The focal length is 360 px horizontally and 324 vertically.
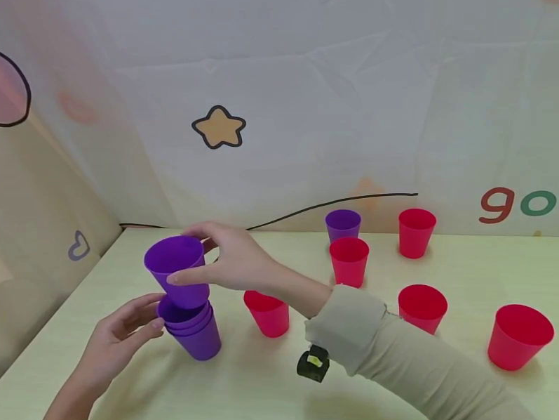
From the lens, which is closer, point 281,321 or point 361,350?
point 361,350

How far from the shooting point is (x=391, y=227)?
659mm

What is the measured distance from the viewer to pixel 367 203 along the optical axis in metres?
0.66

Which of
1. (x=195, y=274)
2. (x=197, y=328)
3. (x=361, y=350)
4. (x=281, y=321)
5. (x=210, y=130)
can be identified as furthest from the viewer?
(x=210, y=130)

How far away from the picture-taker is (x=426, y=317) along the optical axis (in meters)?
0.43

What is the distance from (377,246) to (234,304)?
0.28 metres

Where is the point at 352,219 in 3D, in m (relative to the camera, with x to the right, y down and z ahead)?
(0.126, 0.017, 0.605)

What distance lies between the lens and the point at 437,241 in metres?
0.65

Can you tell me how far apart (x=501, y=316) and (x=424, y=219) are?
0.672 ft

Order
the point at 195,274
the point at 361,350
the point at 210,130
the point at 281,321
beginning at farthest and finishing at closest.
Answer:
the point at 210,130 > the point at 281,321 > the point at 195,274 > the point at 361,350

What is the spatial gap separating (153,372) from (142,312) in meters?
0.12

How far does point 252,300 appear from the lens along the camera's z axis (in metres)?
0.49

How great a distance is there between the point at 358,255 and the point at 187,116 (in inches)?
14.53

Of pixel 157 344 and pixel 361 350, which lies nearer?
pixel 361 350

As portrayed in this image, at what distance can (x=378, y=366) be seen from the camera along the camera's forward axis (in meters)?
0.31

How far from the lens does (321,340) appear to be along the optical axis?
0.33 meters

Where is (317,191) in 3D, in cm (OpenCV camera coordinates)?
(7.1, -3.7, 65.9)

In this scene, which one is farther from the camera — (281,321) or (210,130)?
(210,130)

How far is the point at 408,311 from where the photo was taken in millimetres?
439

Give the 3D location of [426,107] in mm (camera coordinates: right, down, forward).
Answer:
(228, -176, 536)

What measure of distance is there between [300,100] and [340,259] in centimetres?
28.6

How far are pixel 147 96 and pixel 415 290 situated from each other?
0.52 m

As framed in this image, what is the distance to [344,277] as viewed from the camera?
56.4 centimetres
